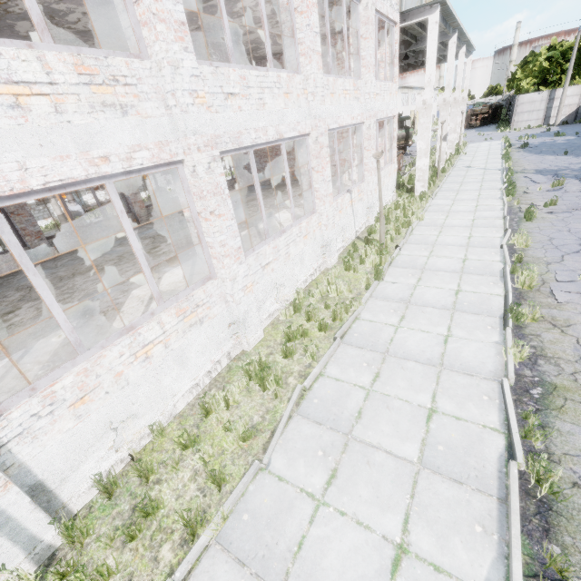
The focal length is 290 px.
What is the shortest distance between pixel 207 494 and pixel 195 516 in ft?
1.72

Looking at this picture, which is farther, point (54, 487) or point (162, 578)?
point (54, 487)

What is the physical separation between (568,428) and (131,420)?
6.50m

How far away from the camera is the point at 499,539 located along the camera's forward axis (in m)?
3.19

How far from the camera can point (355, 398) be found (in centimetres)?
510

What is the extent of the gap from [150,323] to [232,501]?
2.84 meters

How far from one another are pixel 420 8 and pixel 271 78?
38.3 ft

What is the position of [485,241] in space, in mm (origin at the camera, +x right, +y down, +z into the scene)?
(6546, -1633, 9766)

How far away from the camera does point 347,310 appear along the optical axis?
724 cm

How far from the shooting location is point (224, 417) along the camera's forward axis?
17.0ft

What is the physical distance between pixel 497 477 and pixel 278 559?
2.91m

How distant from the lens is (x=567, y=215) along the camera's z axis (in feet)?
34.9

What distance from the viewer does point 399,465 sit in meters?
4.02

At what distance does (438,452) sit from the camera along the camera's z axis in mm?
4086

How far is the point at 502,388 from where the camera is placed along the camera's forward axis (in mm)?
4758

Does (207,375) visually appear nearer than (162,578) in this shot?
No

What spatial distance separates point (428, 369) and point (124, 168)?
19.6 feet

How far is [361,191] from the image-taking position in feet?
38.9

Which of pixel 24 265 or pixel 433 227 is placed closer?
pixel 24 265

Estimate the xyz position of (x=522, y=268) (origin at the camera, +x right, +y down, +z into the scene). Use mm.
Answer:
(6141, -589, 7691)

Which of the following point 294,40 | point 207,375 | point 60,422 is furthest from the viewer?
point 294,40

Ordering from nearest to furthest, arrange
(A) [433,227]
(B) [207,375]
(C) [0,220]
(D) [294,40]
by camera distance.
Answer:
(C) [0,220], (B) [207,375], (D) [294,40], (A) [433,227]

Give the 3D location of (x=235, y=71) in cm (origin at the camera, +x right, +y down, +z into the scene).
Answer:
(-103, -411, 545)
